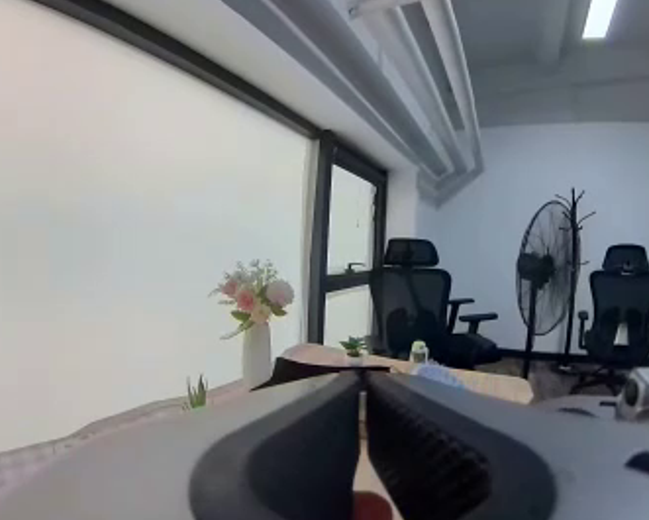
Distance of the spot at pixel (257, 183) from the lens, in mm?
Looks like 1350 mm.
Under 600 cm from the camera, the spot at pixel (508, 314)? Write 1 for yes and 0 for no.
1
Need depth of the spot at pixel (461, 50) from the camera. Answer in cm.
Roughly 106 cm from the viewpoint.
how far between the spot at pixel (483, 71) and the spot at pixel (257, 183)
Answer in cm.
Estimated: 325 cm.
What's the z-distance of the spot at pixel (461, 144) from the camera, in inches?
That's 88 in.
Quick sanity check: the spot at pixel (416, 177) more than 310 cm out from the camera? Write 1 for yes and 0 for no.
0
